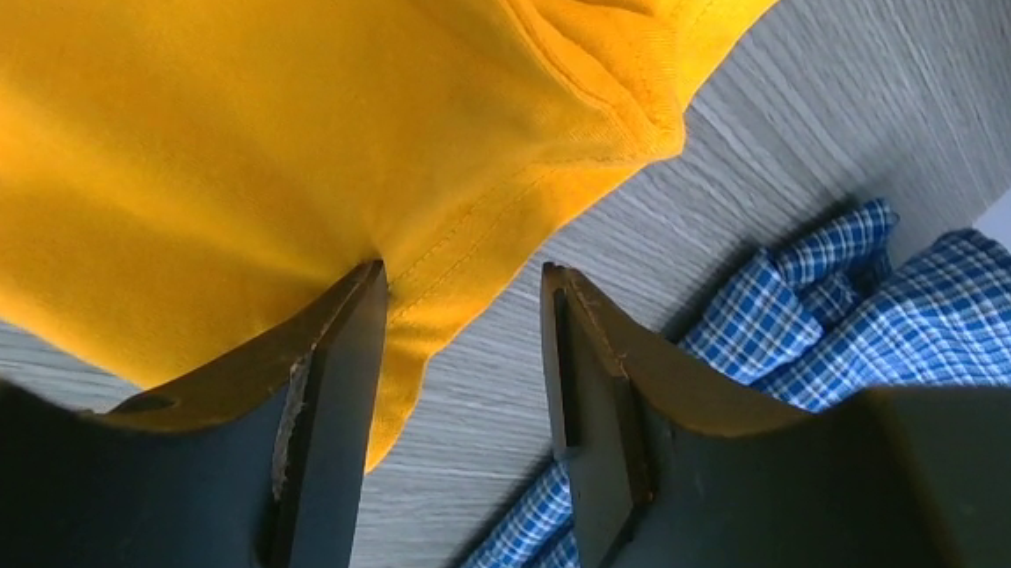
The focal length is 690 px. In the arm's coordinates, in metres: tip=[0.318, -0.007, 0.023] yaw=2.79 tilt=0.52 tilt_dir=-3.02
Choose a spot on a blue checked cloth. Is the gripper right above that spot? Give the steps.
Blue checked cloth: pixel (816, 320)
Spot straight below the gripper: (456, 273)
Gap right in the image: about 0.119 m
Gap up in the image: about -0.057 m
Image right, in the arm's axes = (cos(yaw), sin(yaw)) = (cos(2.79), sin(2.79)) = (-0.939, 0.344)
Image up, in the arm's axes = (-sin(yaw), cos(yaw)) = (-0.344, -0.939)
Move = gap right * image right + gap up * image up = 0.119 * (-0.939, 0.344) + (-0.057) * (-0.344, -0.939) = (-0.092, 0.094) m
New position = tip + move = (0.318, -0.007) + (-0.092, 0.094) = (0.226, 0.087) m
Length of the move = sqrt((-0.092)^2 + 0.094^2) = 0.132 m
Lined up (within 0.02 m)? 0.132 >= 0.02, so no
